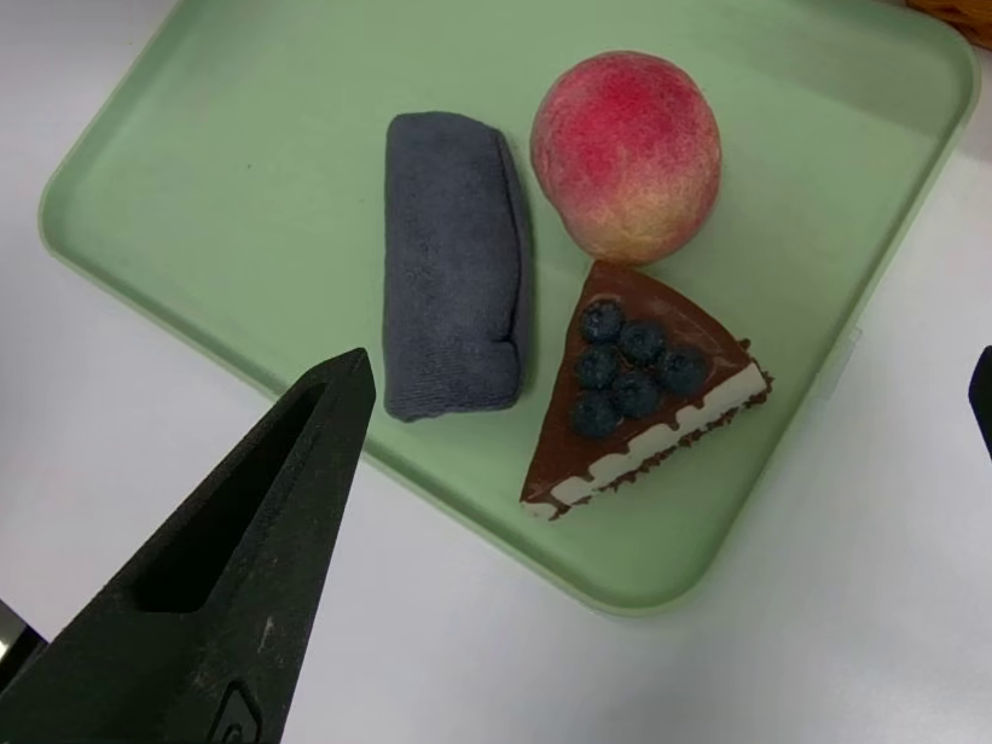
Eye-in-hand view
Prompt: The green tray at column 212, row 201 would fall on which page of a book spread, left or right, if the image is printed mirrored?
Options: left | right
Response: right

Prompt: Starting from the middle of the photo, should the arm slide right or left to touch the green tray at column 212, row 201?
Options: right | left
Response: left

